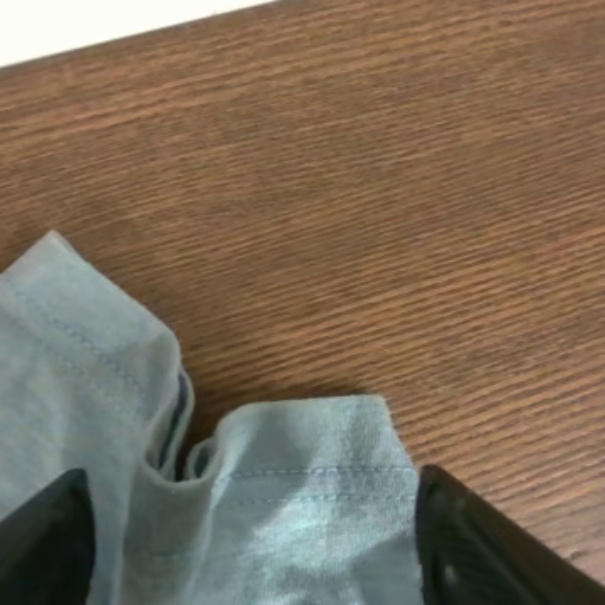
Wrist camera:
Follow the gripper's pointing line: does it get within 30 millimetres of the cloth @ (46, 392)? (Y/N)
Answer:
N
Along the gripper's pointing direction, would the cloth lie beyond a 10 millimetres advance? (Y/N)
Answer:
Y
